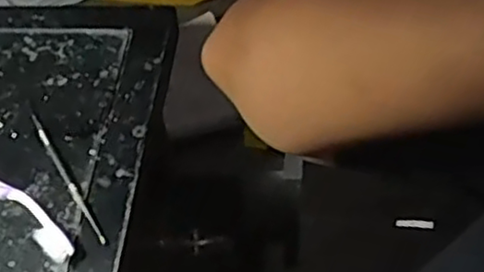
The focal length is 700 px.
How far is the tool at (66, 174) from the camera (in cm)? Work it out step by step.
Opposite edges: (30, 113), (105, 245)
Actual size across the view ≈ 11.4 cm
Size in the image = √((105 - 30)² + (245 - 113)²) = 152 px
Depth = focal length × actual size / size in the image = 700 × 11.4 / 152 = 52.5 cm
